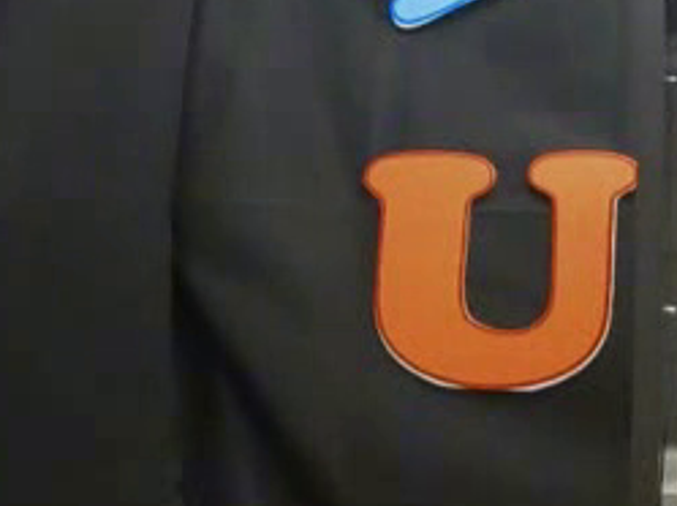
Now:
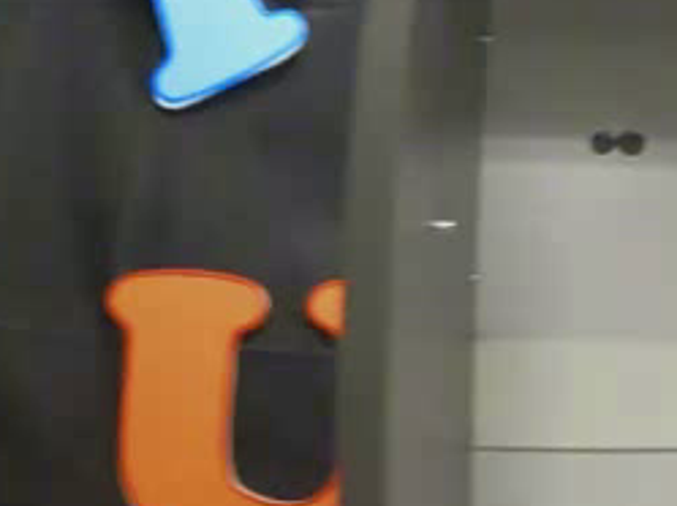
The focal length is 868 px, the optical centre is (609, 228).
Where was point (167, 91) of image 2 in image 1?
[402, 15]
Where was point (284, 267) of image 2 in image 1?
[510, 146]
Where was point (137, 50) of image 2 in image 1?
out of view
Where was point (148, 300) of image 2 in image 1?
[396, 178]
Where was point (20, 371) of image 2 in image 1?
[290, 239]
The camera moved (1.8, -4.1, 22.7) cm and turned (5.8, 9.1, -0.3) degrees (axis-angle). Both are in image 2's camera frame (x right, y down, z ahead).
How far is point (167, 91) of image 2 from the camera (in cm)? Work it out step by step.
Same point in image 1: (402, 15)
Lens distortion: too large to triangulate
Depth ≈ 74.2 cm
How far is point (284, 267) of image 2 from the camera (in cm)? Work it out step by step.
Same point in image 1: (510, 146)
Lens distortion: too large to triangulate
Depth ≈ 69.8 cm
